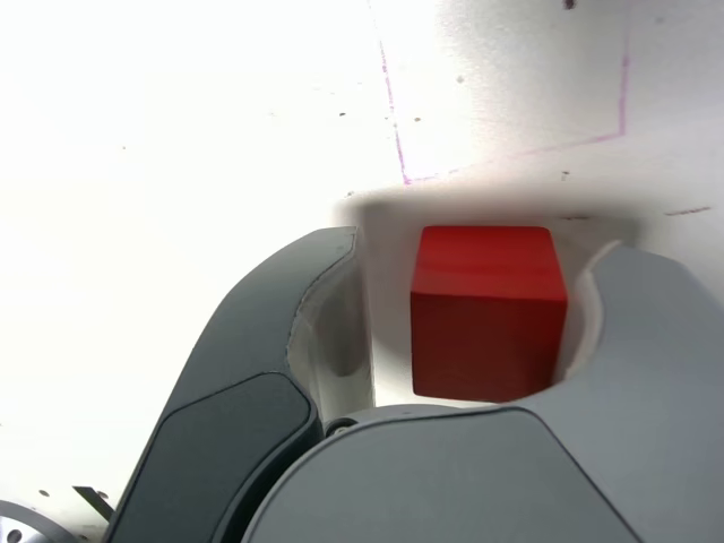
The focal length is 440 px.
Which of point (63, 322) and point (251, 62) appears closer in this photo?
point (251, 62)

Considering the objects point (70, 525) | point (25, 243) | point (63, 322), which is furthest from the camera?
point (70, 525)

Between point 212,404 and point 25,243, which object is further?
point 25,243

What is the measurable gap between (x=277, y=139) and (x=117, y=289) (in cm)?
11.2

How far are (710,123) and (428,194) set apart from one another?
7.6 cm

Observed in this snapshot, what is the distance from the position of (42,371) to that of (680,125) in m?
0.315

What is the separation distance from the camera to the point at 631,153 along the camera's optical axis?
12.2cm

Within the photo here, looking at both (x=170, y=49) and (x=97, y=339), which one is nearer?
(x=170, y=49)

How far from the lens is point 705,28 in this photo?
10.4cm

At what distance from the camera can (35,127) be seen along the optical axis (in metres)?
0.160

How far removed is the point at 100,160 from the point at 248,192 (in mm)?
59

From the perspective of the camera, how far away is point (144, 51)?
0.136 meters

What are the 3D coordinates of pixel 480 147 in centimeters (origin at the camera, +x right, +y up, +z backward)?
(3.6, 3.7, -13.1)

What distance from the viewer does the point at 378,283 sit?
166mm

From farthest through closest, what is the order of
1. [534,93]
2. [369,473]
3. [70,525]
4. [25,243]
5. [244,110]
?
[70,525]
[25,243]
[244,110]
[534,93]
[369,473]

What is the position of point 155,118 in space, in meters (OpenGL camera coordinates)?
(-0.069, 0.052, -0.148)

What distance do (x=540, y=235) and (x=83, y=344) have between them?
0.739 feet

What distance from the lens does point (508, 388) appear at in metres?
0.119

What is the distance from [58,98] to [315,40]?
3.80 inches

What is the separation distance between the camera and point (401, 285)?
16.4 centimetres

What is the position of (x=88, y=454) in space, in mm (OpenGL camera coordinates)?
(-182, -123, -296)

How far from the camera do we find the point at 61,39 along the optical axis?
0.458 feet

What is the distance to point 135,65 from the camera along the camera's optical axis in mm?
139
